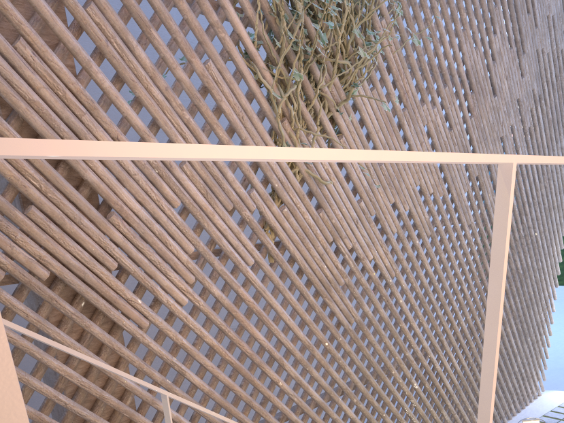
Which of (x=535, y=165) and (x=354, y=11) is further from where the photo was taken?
(x=535, y=165)

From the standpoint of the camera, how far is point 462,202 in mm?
3661

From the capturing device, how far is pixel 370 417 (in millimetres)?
2913

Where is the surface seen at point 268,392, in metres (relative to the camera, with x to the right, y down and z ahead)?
(-0.06, 0.71, 2.31)

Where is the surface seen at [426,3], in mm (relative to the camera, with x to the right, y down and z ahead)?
(687, -904, 3250)

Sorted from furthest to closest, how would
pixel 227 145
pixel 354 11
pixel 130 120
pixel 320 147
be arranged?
pixel 354 11
pixel 320 147
pixel 130 120
pixel 227 145

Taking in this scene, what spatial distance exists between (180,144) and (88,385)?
4.99ft

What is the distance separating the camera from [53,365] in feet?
5.34

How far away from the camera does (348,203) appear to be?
2.76 metres

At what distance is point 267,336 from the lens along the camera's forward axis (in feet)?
7.92

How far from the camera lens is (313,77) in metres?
2.62

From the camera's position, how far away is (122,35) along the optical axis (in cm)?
194

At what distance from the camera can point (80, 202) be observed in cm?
177

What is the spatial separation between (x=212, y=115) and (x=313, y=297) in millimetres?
840

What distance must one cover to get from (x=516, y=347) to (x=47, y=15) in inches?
170

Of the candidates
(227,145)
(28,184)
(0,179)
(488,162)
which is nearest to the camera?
(227,145)

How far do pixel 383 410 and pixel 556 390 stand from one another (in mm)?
3278

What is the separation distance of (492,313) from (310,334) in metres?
2.01

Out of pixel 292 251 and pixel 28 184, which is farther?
pixel 292 251

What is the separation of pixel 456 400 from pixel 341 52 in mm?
2290

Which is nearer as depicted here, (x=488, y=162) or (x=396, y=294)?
(x=488, y=162)

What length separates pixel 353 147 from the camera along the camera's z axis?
2.80m

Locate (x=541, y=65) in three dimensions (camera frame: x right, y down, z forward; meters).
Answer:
(1.77, -0.92, 4.50)
